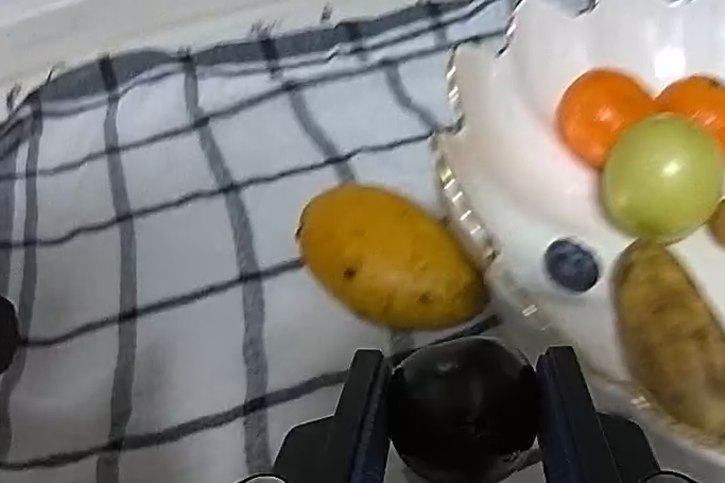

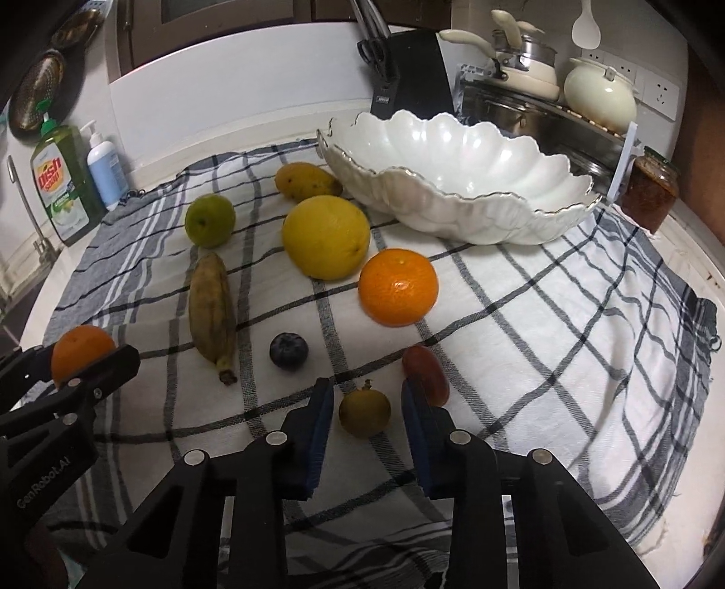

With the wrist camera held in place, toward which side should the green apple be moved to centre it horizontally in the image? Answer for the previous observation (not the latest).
left

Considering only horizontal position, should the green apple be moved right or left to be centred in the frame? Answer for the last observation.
right

